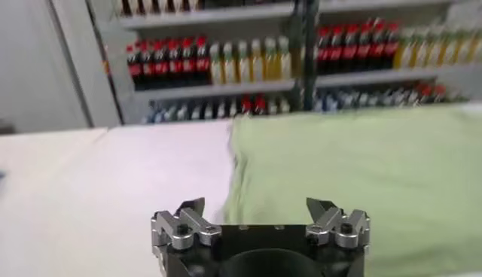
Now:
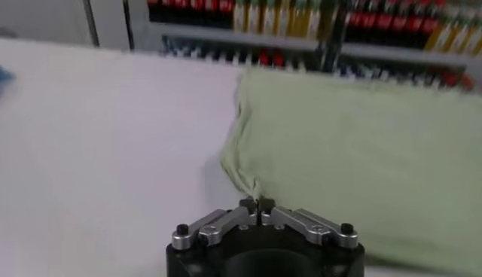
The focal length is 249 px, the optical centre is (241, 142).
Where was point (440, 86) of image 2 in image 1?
[418, 97]
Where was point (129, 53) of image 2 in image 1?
[114, 126]
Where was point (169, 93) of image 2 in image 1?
[154, 158]
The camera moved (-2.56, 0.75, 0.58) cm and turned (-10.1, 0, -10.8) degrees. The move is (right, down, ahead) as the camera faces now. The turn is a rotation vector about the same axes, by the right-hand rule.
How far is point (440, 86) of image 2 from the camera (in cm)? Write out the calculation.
Match in image 1: (418, 97)
Lens distortion: small
Corrected for the turn = (418, 97) rotated by (10.1, 0, 10.8) degrees = (434, 86)
Shift in x = 434 - 440 = -6 px, too small to triangulate
Estimated depth ~ 127.5 cm
